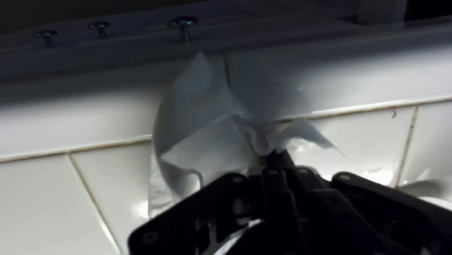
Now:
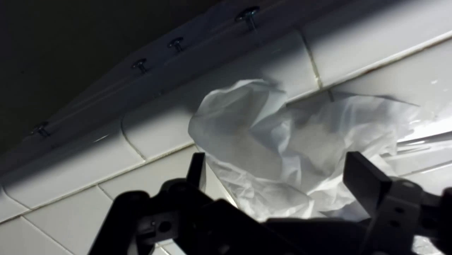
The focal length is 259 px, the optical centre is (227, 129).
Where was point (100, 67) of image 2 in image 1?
[7, 25]
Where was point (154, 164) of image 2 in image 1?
[1, 166]
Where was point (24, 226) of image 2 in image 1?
out of view
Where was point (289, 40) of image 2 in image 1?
[210, 62]
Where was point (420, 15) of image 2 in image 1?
[339, 80]
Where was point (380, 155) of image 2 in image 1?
hidden
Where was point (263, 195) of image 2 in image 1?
hidden
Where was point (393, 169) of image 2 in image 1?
hidden
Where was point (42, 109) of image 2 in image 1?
out of view
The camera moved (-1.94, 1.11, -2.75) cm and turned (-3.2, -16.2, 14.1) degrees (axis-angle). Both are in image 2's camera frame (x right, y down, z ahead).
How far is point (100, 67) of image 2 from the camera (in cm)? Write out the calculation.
Same point in image 1: (7, 25)
Lens distortion: small
Corrected for the turn = (7, 25) rotated by (3.2, 16.2, -14.1) degrees = (92, 68)
Parallax in x = 92 - 100 = -8 px, too small to triangulate
Depth ~ 113.6 cm
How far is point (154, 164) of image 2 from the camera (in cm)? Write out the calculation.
Same point in image 1: (1, 166)
Lens distortion: small
Corrected for the turn = (1, 166) rotated by (3.2, 16.2, -14.1) degrees = (118, 183)
Parallax in x = 118 - 154 = -36 px
Pixels from centre = 118 - 227 = -109 px
Depth = (focal length * move right - pixels from centre * move ahead) / parallax = (259 * (-1.94) - (-109) * (-2.75)) / (-36) = (-502.46 - 299.75) / (-36) = -802.21 / (-36) = 22.3 cm
